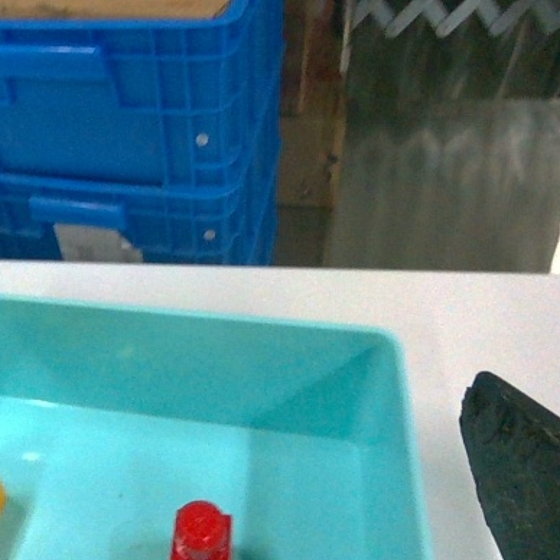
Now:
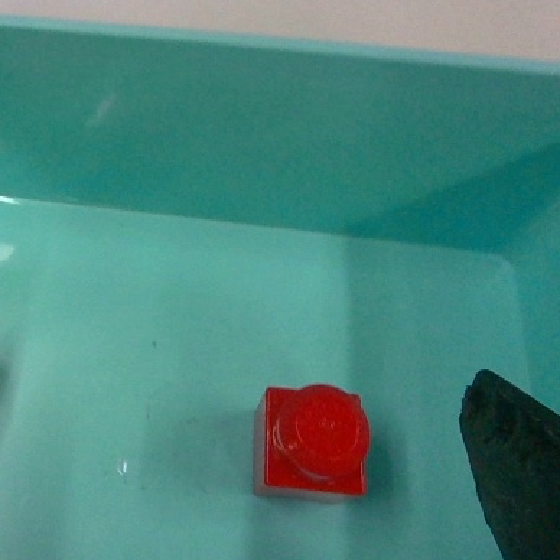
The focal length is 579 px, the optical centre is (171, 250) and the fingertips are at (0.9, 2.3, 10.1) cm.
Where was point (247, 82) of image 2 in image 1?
[172, 335]
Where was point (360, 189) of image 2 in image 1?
[246, 397]
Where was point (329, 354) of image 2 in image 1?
[231, 502]
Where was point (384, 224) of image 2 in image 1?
[270, 420]
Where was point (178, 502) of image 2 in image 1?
out of view
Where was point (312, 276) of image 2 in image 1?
[227, 454]
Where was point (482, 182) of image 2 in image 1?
[315, 391]
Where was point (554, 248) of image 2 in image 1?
[372, 434]
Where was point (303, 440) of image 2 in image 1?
[185, 530]
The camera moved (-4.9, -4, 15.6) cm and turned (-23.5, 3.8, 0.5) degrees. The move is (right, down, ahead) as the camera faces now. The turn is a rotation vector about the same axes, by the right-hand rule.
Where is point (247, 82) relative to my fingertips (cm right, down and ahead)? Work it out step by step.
Match in image 1: (172, 335)
Lens distortion: small
With the camera's turn undone = (172, 335) rotated by (23.5, -3.8, -0.5) degrees = (132, 93)
Parallax in x = 132 - 247 = -115 px
Pixels from centre = 132 - 171 = -39 px
Depth = (focal length * move right - pixels from centre * move ahead) / parallax = (579 * (-4.9) - (-39) * 15.6) / (-115) = (-2837.1 - (-608.4)) / (-115) = -2228.7 / (-115) = 19.4 cm
Right of the camera = (x - centre x) * depth / focal length = (247 - 171) * 19.4 / 579 = 2.5 cm
Down from the camera = (y - centre y) * depth / focal length = (82 - 250) * 19.4 / 579 = -5.6 cm
From the fingertips = (right, down, depth) - fingertips = (2.5, -5.6, 19.4) - (0.9, 2.3, 10.1) = (1.6, -7.9, 9.3) cm
Between the fingers? no
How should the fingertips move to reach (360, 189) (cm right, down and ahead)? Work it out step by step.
Match in image 1: (246, 397)
Lens distortion: small
With the camera's turn undone = (246, 397) rotated by (23.5, -3.8, -0.5) degrees = (206, 155)
Parallax in x = 206 - 360 = -154 px
Pixels from centre = 206 - 171 = 35 px
Depth = (focal length * move right - pixels from centre * move ahead) / parallax = (579 * (-4.9) - 35 * 15.6) / (-154) = (-2837.1 - 546) / (-154) = -3383.1 / (-154) = 22.0 cm
Right of the camera = (x - centre x) * depth / focal length = (360 - 171) * 22.0 / 579 = 7.2 cm
Down from the camera = (y - centre y) * depth / focal length = (189 - 250) * 22.0 / 579 = -2.3 cm
From the fingertips = (right, down, depth) - fingertips = (7.2, -2.3, 22.0) - (0.9, 2.3, 10.1) = (6.3, -4.6, 11.9) cm
Between the fingers? no
